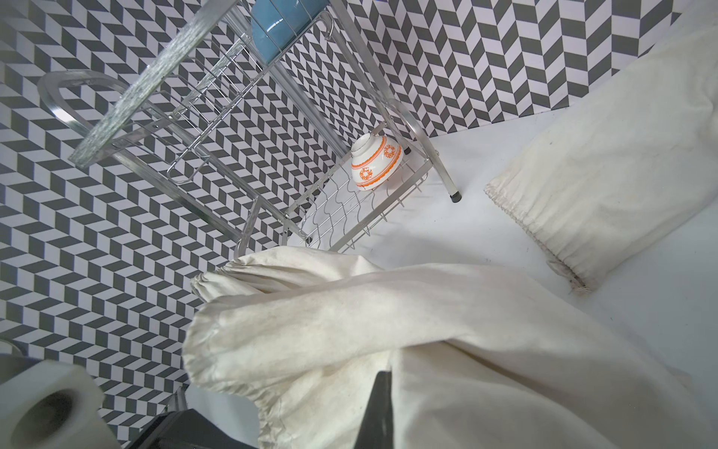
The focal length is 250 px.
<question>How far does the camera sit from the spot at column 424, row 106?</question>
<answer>52.7 cm</answer>
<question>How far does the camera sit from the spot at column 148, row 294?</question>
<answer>59.3 cm</answer>
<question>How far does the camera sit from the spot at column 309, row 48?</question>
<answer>59.5 cm</answer>
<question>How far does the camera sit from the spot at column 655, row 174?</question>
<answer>21.2 cm</answer>
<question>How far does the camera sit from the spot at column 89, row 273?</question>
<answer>52.6 cm</answer>
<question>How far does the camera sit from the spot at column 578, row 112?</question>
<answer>27.0 cm</answer>
